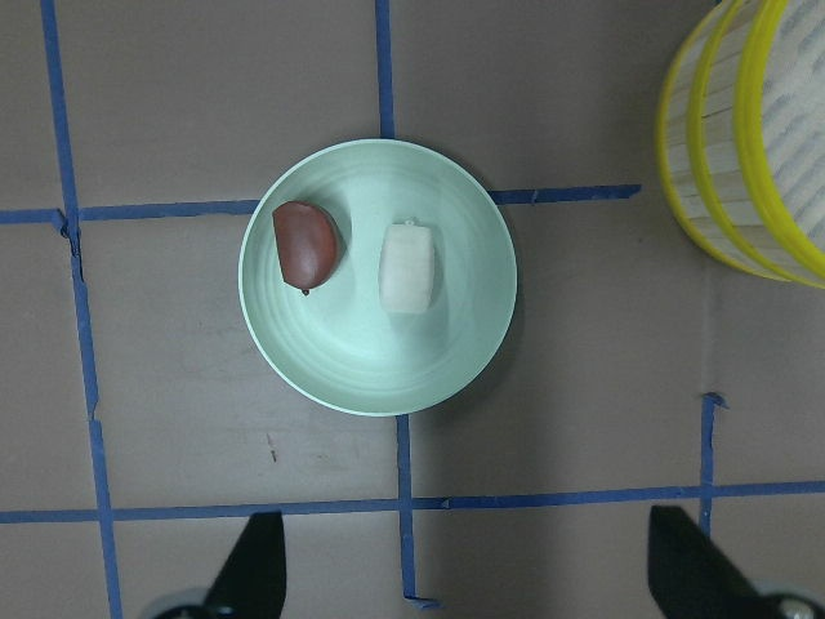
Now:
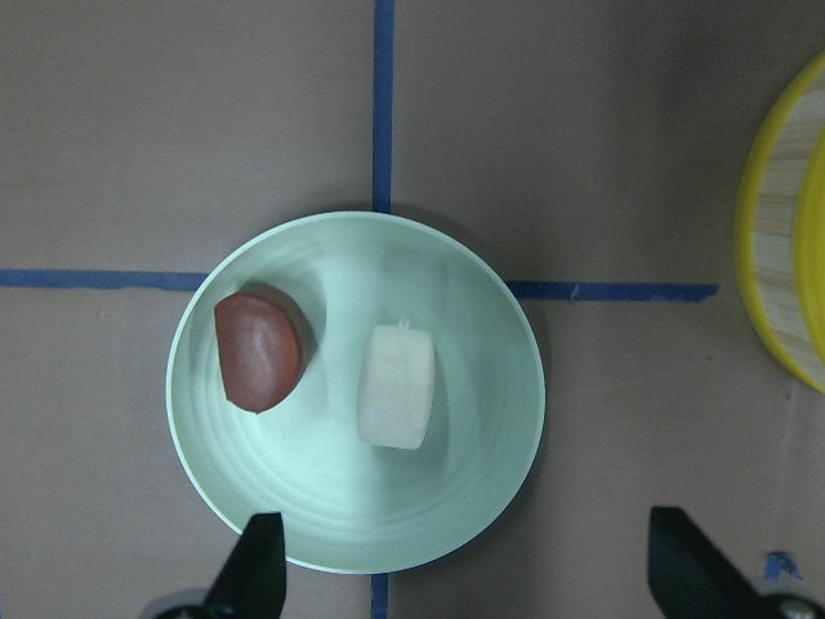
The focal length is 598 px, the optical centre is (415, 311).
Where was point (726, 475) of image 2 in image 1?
[662, 332]
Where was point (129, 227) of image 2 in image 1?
[204, 168]
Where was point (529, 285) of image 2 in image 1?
[500, 193]
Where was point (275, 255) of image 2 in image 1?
[312, 180]
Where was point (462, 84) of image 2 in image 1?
[440, 47]
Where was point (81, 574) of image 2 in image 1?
[172, 444]
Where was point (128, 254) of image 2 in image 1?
[203, 188]
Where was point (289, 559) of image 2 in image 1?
[334, 408]
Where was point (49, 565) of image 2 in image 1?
[147, 439]
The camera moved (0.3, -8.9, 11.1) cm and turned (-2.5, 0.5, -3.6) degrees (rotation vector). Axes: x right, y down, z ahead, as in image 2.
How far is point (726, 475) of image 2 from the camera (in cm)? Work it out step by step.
In image 1: (662, 332)
Lens distortion: small
With the camera's turn undone = (662, 332) rotated by (2.5, -0.5, 3.6) degrees = (655, 321)
Shift in y = 321 - 475 = -154 px
Pixels from centre = 321 - 311 = 10 px
Depth = (focal length · move down - pixels from centre · move ahead) / shift = (598 · (-8.9) - 10 · 11.1) / (-154) = (-5322.2 - 111) / (-154) = -5433.2 / (-154) = 35.3 cm
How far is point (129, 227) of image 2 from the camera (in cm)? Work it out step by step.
In image 1: (204, 168)
Lens distortion: small
With the camera's turn undone = (204, 168) rotated by (2.5, -0.5, 3.6) degrees = (206, 126)
Shift in y = 126 - 227 = -101 px
Pixels from centre = 126 - 311 = -185 px
Depth = (focal length · move down - pixels from centre · move ahead) / shift = (598 · (-8.9) - (-185) · 11.1) / (-101) = (-5322.2 - (-2053.5)) / (-101) = -3268.7 / (-101) = 32.4 cm
